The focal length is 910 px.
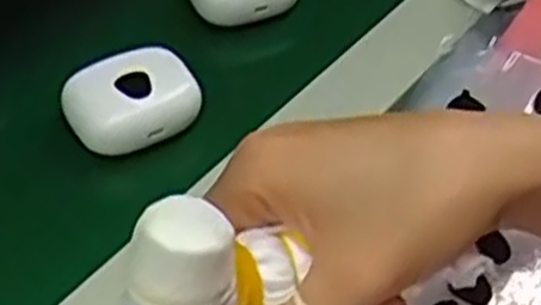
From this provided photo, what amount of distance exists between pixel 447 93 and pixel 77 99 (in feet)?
0.552

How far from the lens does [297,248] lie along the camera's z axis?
10.50 inches

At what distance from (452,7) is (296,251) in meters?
0.266

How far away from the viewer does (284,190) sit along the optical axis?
25.8cm

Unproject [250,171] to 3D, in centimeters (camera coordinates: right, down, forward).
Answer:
(-0.6, 0.5, 26.0)

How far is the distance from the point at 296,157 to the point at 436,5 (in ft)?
0.871

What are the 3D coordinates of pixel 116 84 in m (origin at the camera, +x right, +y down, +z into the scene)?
(-0.069, -0.031, 0.418)

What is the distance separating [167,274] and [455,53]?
0.234 meters

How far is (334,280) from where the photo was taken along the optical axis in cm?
25.6

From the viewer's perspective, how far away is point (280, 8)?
1.571 ft

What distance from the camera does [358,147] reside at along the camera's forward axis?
0.842 feet

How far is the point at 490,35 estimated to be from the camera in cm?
42.8

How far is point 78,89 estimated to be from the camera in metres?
0.418

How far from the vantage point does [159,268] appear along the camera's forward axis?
0.234 metres

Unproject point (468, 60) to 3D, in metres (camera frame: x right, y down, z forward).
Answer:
(0.093, -0.043, 0.418)

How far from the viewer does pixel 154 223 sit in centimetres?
23.5

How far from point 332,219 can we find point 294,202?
1.2cm
